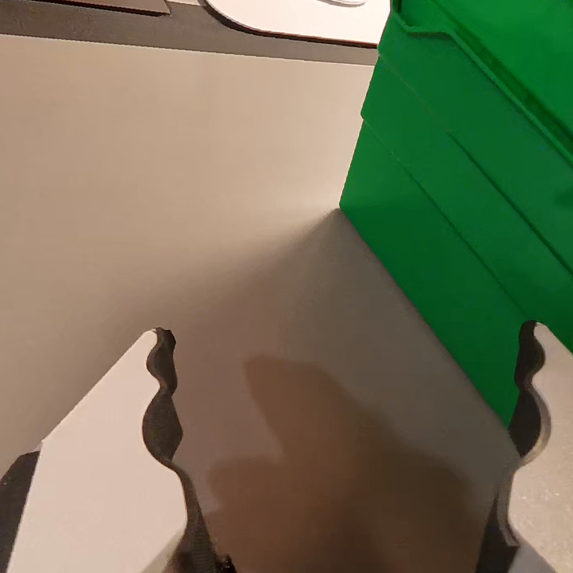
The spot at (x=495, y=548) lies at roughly 6.3 cm from the camera.
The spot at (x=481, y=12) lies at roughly 15.2 cm from the camera.
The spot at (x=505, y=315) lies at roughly 17.2 cm from the camera.
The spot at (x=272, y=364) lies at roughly 18.4 cm from the camera.
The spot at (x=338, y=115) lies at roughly 30.7 cm from the camera.
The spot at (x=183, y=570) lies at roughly 6.6 cm from the camera.
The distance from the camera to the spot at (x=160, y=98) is 26.9 cm.
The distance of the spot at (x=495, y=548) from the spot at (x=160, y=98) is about 26.3 cm.
